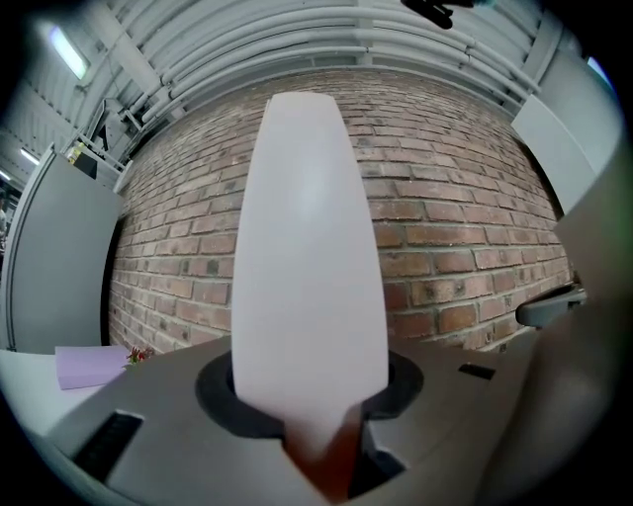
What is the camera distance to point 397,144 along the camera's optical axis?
1.149 feet

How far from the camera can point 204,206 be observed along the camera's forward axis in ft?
1.243

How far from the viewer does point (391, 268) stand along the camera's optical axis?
10.58 inches

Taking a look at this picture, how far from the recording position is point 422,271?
0.258 metres

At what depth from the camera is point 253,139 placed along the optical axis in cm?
43.3

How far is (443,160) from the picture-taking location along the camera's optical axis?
321mm

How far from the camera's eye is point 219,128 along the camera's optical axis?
1.700 feet

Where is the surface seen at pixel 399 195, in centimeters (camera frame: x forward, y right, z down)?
(30.6, 19.2, -13.2)

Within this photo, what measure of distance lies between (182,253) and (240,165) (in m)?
0.319

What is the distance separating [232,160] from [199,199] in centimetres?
16.9

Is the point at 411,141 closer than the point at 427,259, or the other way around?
the point at 427,259

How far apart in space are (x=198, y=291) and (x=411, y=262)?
488 mm

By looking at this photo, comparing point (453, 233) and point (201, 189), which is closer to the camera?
point (453, 233)

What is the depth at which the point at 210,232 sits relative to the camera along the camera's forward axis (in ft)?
1.140

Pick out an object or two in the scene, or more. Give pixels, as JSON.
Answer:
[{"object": "folder", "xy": [89, 368]}]

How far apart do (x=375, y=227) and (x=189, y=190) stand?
0.611 m

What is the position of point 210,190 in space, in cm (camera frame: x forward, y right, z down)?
(39.4, -33.3, -19.7)

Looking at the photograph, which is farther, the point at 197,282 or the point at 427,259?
the point at 197,282
